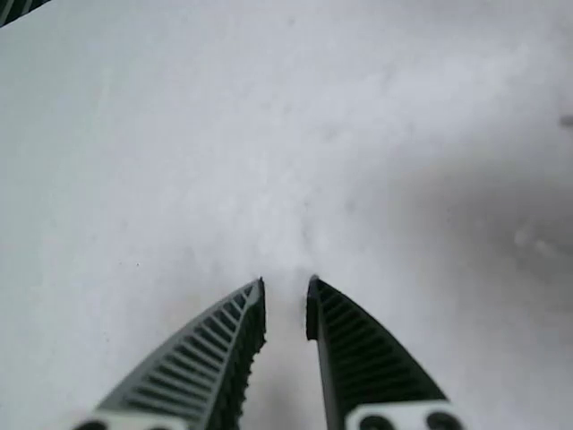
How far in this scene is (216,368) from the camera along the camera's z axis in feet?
0.311

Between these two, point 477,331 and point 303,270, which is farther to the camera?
point 303,270

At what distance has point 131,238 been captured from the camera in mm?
223

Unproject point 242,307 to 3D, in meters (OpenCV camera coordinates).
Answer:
(-0.013, 0.028, 0.124)

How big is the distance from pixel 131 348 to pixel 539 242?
17.9 centimetres

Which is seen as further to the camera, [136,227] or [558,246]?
[136,227]

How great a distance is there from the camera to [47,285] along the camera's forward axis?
9.42 inches

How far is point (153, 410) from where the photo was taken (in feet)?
0.265

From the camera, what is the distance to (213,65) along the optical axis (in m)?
0.250

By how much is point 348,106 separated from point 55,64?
28.6 cm

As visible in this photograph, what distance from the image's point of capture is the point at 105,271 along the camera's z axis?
8.75 inches

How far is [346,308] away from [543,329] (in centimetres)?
6.5

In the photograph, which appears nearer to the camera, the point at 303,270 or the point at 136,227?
the point at 303,270

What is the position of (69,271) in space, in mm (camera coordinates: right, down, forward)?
(-126, 32, 235)

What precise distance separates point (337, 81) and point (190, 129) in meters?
0.090

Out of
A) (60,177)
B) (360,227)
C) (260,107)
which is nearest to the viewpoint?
(360,227)

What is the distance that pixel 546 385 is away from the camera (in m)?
0.121

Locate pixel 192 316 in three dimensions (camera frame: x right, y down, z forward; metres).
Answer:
(-0.043, 0.046, 0.185)

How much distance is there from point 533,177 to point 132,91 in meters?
0.246

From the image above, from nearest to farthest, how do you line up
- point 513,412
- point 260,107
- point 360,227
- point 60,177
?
point 513,412
point 360,227
point 260,107
point 60,177

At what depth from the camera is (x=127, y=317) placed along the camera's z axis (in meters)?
0.203

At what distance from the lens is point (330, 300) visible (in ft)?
0.390

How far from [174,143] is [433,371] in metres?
0.180
